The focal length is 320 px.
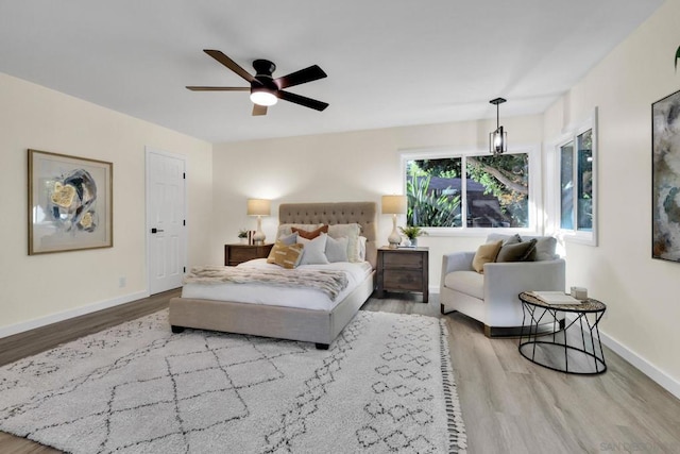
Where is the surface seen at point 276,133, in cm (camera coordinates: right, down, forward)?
(-101, -149, 507)

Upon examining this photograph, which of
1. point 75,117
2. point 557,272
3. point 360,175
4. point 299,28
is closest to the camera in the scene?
point 299,28

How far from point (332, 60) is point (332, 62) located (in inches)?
1.4

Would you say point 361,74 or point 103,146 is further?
point 103,146

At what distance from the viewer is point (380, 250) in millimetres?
4270

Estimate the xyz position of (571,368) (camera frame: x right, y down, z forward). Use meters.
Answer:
(1.69, 1.03, 2.33)

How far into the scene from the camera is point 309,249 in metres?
3.91

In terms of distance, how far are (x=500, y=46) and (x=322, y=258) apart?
272cm

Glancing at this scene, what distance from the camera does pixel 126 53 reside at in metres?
2.65

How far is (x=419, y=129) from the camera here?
468cm

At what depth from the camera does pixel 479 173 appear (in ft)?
15.0

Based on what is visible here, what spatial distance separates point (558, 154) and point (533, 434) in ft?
11.6

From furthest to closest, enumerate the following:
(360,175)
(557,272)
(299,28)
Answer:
(360,175) > (557,272) > (299,28)

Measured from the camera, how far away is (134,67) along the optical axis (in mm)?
2881

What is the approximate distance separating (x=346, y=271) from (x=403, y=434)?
188cm

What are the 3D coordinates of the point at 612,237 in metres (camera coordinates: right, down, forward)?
(2.30, 0.09, 2.68)

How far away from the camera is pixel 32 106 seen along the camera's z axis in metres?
3.21

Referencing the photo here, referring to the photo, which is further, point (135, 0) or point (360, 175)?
point (360, 175)

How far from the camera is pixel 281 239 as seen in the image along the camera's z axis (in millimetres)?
4152

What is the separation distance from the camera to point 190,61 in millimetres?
2766

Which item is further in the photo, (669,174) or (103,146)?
(103,146)

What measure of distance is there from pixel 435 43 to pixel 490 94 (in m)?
1.35

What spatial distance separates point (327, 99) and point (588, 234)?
10.0 ft
